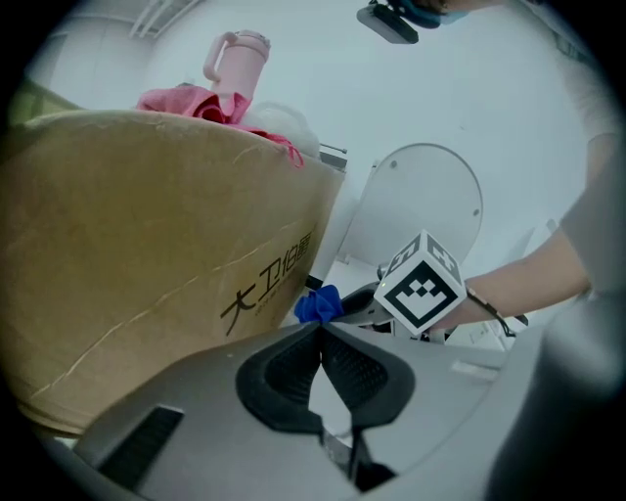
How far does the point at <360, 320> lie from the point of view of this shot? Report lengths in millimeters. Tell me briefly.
About 178 millimeters.
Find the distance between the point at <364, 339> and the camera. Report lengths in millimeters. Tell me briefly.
74 millimeters or so.
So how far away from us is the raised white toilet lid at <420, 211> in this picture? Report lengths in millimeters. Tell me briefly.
Approximately 342 millimeters.
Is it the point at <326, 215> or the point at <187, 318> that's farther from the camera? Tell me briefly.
Looks like the point at <326, 215>.
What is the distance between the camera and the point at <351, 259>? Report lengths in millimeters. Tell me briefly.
Looks like 443 millimeters.
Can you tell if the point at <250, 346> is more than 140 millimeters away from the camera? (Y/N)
N
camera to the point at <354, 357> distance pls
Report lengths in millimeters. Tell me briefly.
Close to 65 millimeters.
